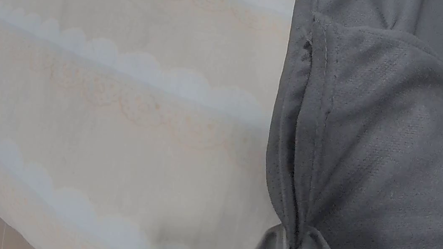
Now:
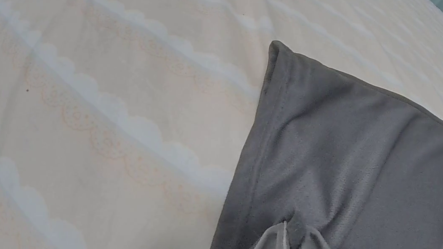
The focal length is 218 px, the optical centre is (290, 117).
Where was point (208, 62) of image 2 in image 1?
out of view
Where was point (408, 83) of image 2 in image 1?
out of view
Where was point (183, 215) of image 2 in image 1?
[255, 28]
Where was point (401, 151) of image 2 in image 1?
[439, 0]
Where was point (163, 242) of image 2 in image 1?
[239, 49]
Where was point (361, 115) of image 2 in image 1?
out of view
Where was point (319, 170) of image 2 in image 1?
out of view
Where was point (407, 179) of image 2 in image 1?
out of view
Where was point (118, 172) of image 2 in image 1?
[187, 6]
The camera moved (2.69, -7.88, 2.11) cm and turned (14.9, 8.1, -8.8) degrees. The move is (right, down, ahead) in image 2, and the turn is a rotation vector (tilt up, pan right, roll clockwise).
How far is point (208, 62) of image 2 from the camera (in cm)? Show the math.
Match in image 1: out of view, so can't triangulate
Depth ≈ 16.9 cm
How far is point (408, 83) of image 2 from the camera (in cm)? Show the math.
Match in image 1: out of view, so can't triangulate
Depth ≈ 30.1 cm
